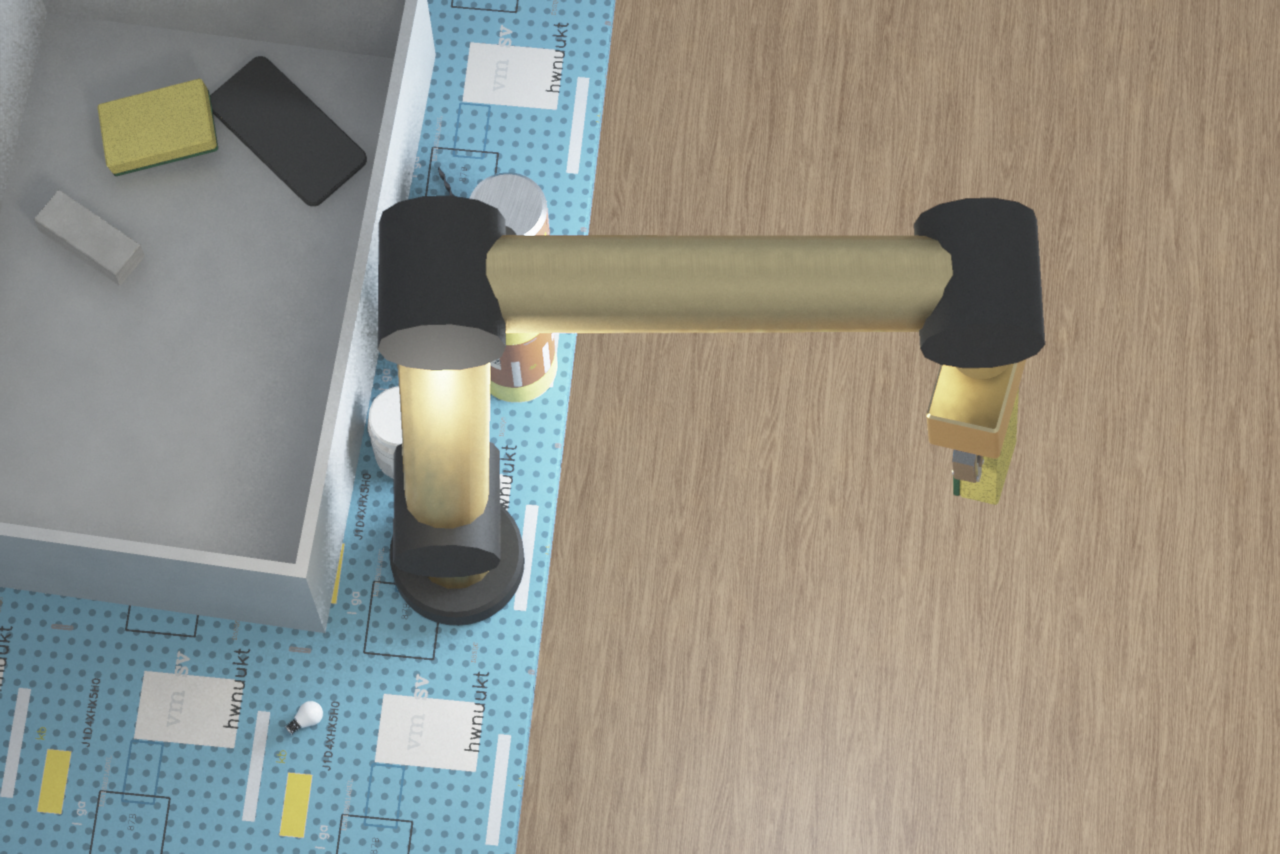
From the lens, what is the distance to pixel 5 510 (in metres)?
3.177

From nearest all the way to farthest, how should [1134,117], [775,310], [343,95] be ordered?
[775,310], [343,95], [1134,117]

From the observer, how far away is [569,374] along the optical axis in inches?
126.84

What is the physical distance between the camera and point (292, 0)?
3.246 metres

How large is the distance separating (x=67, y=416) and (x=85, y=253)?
0.158 metres

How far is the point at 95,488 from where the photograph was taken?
125.33 inches

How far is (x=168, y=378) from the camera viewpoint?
3220 mm

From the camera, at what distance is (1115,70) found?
431.9cm

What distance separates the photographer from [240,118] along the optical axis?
330.4 centimetres

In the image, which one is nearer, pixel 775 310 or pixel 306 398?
pixel 775 310

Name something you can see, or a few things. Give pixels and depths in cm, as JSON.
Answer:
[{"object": "bulb", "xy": [305, 717], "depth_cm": 308.7}]

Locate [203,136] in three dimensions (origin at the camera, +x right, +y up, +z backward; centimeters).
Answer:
(-42.0, 28.0, -326.0)

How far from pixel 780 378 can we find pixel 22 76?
1210 mm

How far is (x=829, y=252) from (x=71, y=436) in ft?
3.156

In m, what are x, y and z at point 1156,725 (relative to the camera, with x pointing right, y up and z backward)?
(0.614, -0.355, -4.024)

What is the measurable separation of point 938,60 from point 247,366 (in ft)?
4.589

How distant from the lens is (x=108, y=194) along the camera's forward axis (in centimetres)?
328.7
